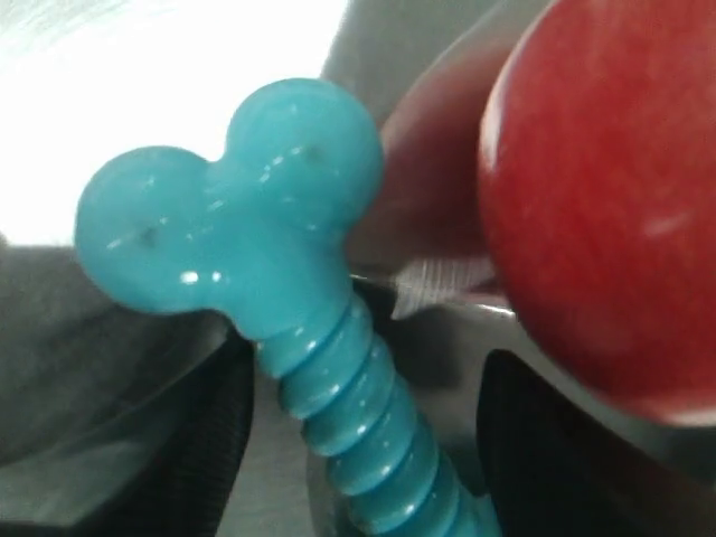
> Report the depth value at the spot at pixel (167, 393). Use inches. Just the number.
4
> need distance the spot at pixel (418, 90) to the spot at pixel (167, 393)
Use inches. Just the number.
3
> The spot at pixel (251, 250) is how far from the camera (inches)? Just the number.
4
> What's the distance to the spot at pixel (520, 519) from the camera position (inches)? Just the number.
4
